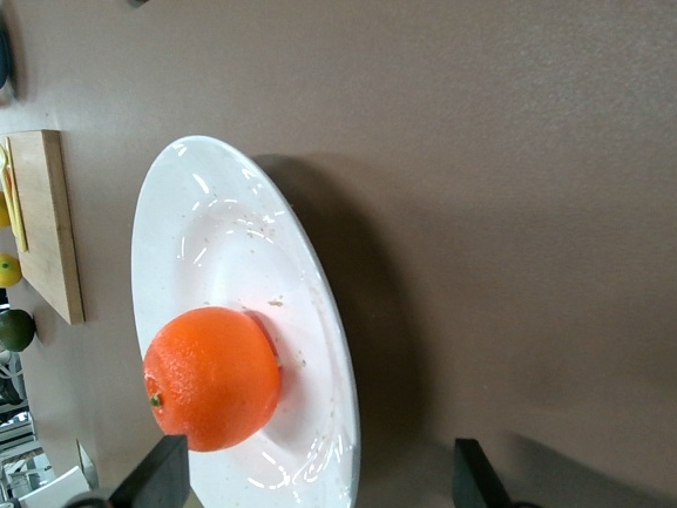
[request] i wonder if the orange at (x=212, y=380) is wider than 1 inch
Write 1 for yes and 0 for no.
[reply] 1
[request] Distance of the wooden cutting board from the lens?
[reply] 23.9 inches
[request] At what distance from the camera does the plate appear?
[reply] 10.1 inches
